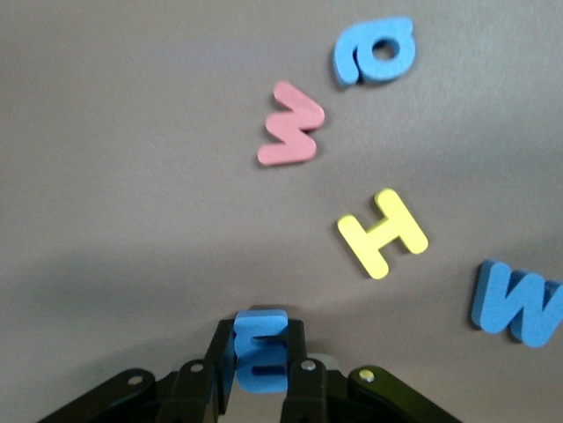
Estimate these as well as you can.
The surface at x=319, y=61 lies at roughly 15 centimetres from the camera.
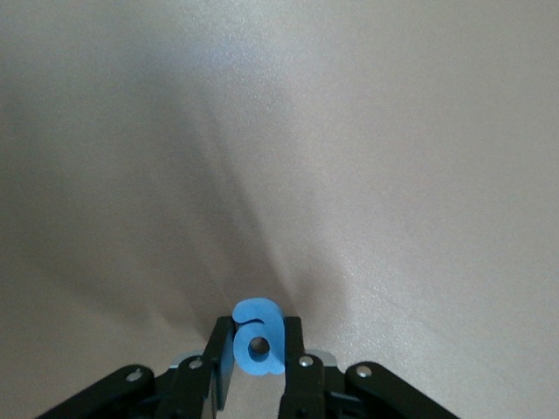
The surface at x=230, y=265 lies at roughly 16 centimetres from the camera.
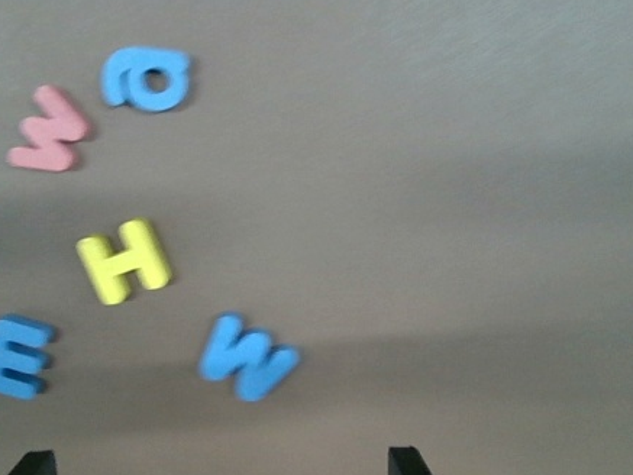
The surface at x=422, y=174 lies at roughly 24 centimetres from the camera.
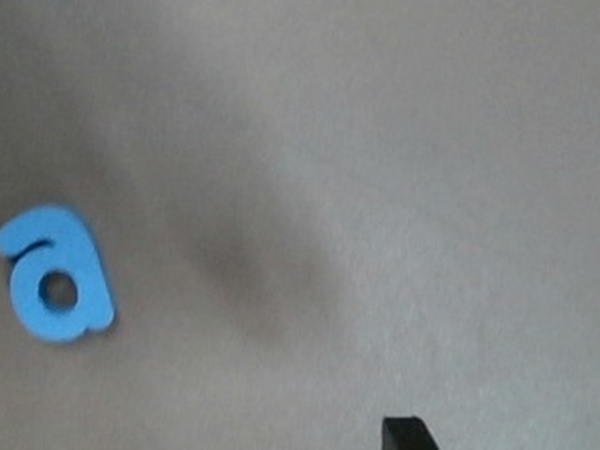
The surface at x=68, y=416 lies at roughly 20 centimetres from the camera.
